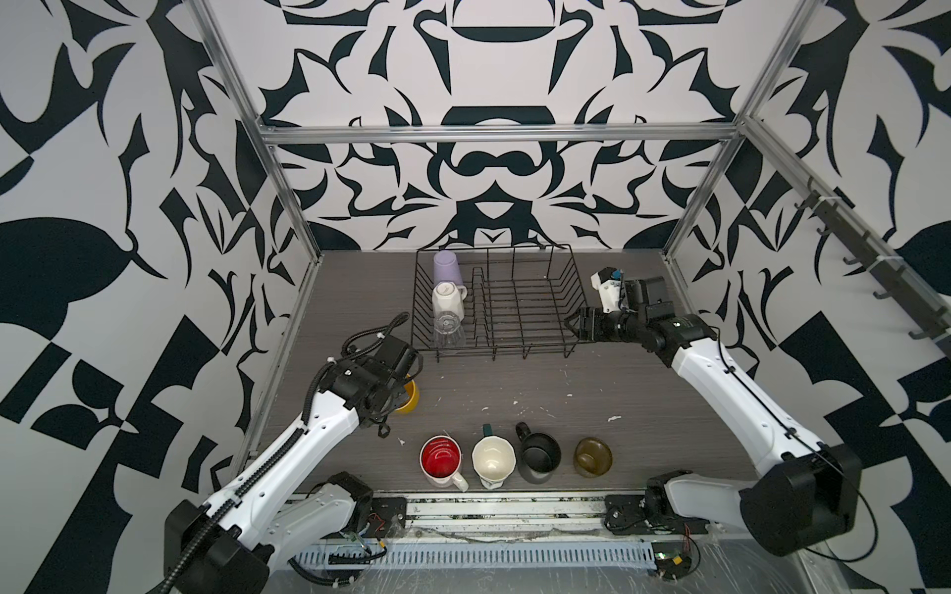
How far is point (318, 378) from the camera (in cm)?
53.6
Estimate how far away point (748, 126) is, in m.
0.899
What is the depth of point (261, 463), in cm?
44.1
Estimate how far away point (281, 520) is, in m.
0.516
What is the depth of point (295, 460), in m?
0.453
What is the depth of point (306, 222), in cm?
118.6
